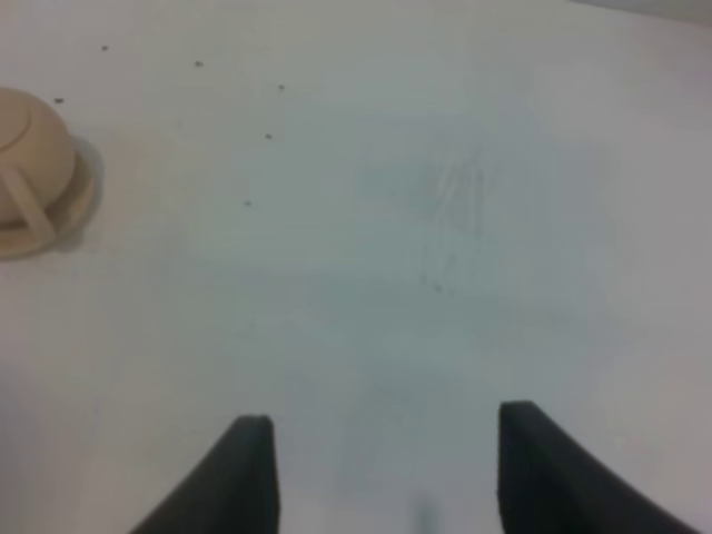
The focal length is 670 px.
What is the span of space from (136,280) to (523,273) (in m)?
0.26

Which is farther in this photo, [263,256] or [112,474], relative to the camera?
[263,256]

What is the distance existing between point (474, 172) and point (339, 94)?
0.14 m

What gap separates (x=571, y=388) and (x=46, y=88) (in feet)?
1.49

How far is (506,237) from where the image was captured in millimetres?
490

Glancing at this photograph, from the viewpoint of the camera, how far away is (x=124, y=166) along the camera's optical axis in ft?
1.62

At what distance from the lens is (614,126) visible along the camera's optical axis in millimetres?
587

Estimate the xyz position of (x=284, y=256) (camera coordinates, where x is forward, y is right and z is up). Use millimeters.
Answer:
(457, -48, 10)

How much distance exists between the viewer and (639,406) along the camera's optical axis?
1.345 feet

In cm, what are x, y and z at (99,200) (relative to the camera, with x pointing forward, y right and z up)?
(47.1, -17.7, 4.9)

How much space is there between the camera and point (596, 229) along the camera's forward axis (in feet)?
1.66

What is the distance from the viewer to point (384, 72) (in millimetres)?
603

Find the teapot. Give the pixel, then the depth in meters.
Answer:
(32,157), 0.406 meters

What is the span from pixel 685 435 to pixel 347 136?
32.2 centimetres

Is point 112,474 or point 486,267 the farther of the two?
point 486,267

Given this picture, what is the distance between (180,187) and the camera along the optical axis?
0.49 m

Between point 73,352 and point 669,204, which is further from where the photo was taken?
point 669,204

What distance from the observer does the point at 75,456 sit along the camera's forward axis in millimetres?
356
